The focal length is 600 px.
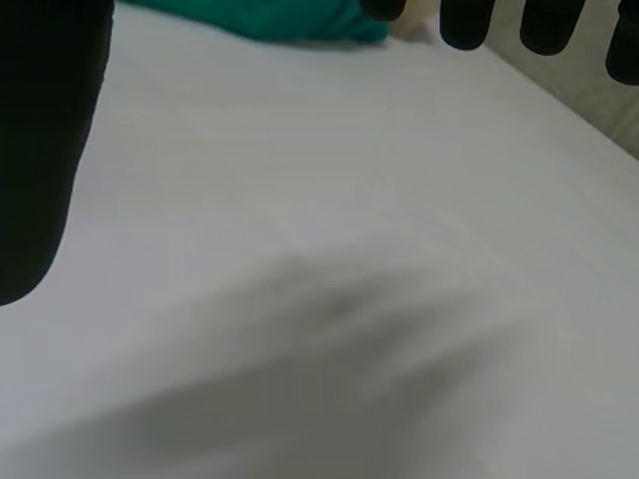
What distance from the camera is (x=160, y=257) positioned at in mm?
234

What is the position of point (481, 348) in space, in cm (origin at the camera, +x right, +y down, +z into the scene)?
(7.3, 4.9, 26.5)

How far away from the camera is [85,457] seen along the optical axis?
0.163 metres

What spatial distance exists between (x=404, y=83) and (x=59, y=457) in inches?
16.53

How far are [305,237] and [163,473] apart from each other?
0.444 ft

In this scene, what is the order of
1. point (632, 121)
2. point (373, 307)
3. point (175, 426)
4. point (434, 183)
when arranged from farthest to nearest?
1. point (632, 121)
2. point (434, 183)
3. point (373, 307)
4. point (175, 426)

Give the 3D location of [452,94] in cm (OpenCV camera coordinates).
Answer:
(12.2, -13.2, 54.2)

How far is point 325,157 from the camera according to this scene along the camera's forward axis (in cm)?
35.0

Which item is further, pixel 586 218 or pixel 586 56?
pixel 586 56

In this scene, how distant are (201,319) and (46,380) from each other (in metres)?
0.056

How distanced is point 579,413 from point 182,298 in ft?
0.589

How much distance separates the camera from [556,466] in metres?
0.226

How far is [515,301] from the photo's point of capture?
0.308 m

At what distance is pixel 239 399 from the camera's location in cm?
19.5

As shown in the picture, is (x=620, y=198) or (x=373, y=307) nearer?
(x=373, y=307)

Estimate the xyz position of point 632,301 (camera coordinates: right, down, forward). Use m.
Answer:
(0.199, 0.039, 0.365)

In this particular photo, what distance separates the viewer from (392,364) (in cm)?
23.4

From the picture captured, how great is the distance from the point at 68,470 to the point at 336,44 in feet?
1.434

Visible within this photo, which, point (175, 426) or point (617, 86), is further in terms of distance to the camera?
point (617, 86)

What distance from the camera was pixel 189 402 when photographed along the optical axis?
187 mm

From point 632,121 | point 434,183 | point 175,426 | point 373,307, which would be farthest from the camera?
point 632,121

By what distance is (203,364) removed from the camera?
0.201m
